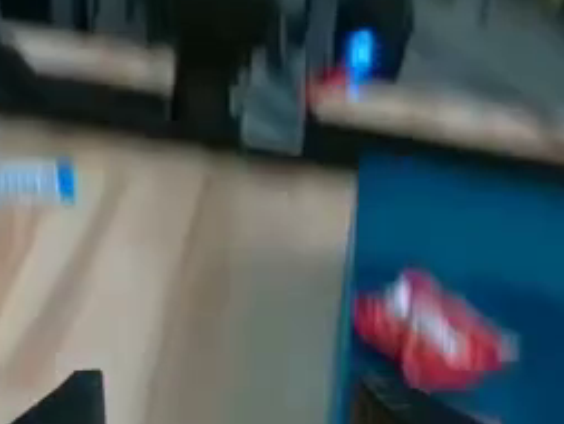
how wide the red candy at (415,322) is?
2.8 inches
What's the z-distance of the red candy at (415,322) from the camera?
16.6 inches
